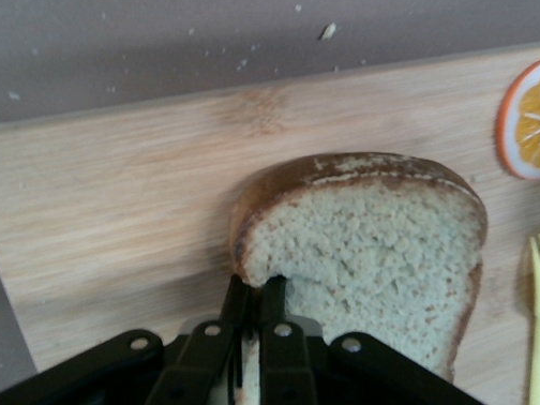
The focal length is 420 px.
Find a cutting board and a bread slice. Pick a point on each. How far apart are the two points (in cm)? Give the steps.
Cutting board: at (103, 206), depth ≈ 14.4 cm
Bread slice: at (374, 236), depth ≈ 14.9 cm
Difference across the image ≈ 9.6 cm
Depth difference = 14.9 - 14.4 = 0.5 cm
Total distance = √(difference across the image² + depth difference²) = √(9.6² + 0.5²) = 9.6 cm
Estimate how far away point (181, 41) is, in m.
0.15
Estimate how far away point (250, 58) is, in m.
0.16
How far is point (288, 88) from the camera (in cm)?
15.2
